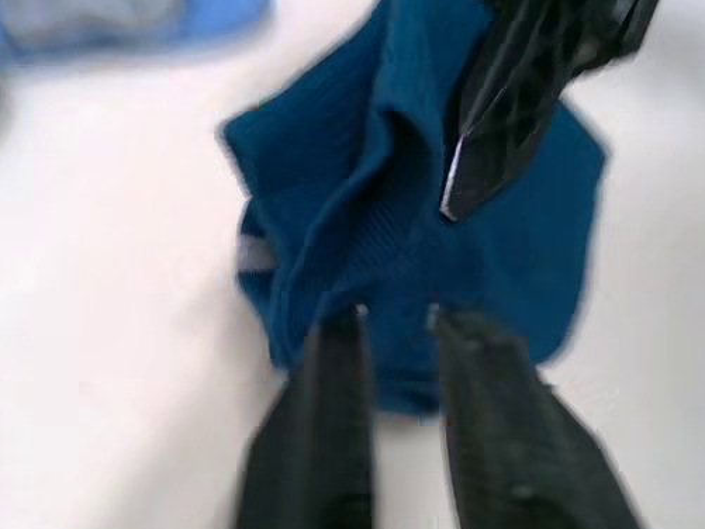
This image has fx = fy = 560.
ok so point (6, 65) and point (401, 10), which one is further away from the camera in this shot
Point (6, 65)
How far away from the viewer does point (121, 334) sit?
About 149 mm
I need to know: is point (262, 127) nearer the camera than point (270, 55) is? (Y/N)
Y
I want the depth gap: how far behind point (479, 341) is point (228, 355)?
About 70 mm
Now find how far point (228, 355) is from point (262, 127).
About 63 mm
